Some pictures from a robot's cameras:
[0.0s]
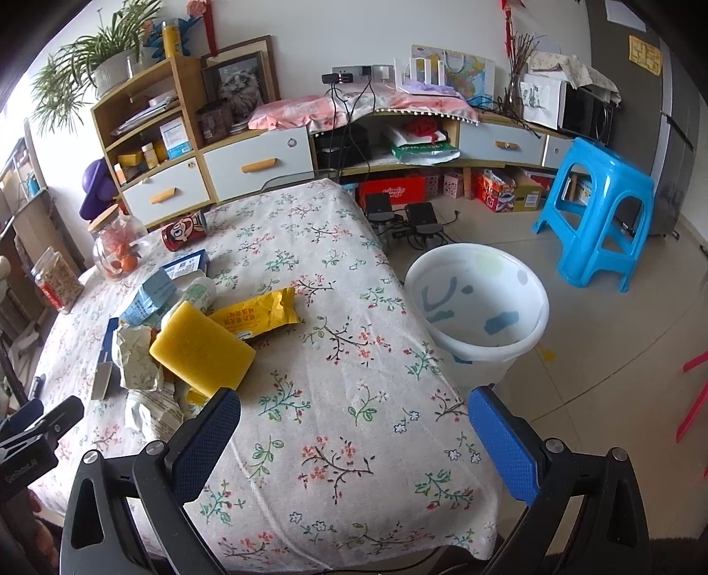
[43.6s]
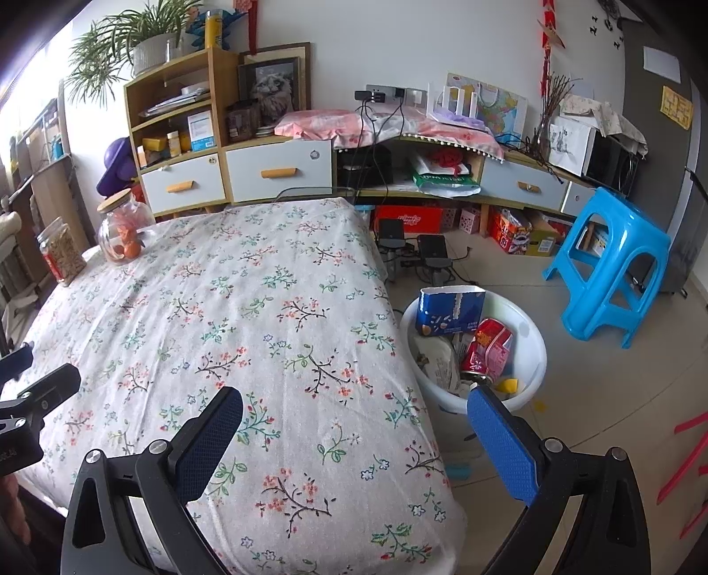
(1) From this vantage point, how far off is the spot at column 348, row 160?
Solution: It's roughly 82.4 cm from the lens.
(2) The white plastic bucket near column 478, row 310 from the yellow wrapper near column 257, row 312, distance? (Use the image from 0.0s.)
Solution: approx 35.1 cm
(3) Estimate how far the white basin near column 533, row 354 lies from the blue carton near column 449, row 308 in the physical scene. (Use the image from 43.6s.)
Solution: roughly 12.7 cm
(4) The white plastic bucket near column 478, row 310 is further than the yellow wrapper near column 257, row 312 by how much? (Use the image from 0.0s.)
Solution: The gap is 15.3 cm.
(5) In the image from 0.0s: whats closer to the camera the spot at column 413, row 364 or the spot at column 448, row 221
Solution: The spot at column 413, row 364 is nearer the lens.
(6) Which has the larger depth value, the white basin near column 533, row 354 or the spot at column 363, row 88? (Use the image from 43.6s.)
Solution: I'd go with the spot at column 363, row 88.
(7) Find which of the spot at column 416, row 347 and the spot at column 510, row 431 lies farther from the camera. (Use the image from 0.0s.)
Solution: I'd go with the spot at column 416, row 347.
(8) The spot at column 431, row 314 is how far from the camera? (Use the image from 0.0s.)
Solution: Roughly 44.5 cm.
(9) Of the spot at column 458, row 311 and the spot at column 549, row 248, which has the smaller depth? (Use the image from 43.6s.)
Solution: The spot at column 458, row 311 is in front.
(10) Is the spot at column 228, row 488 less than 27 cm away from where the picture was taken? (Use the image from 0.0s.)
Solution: yes
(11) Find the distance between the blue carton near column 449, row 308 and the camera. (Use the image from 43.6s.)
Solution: About 32.1 cm from the camera.
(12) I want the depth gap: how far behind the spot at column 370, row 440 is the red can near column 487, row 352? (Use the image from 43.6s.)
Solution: Depth difference is 12.7 cm.
